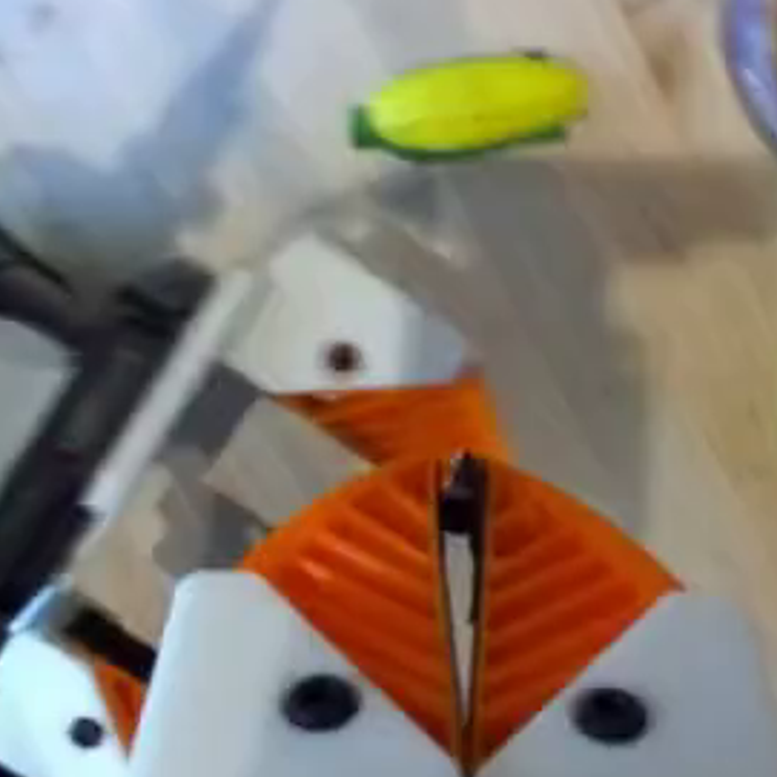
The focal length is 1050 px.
Looking at the picture, what's the actual width of the vegetable? No need to be exact.
4 centimeters
Give me the longest visible dimension of the vegetable. No need to be exact.
9 centimeters
The vegetable — depth? No need to be exact.
39 centimeters
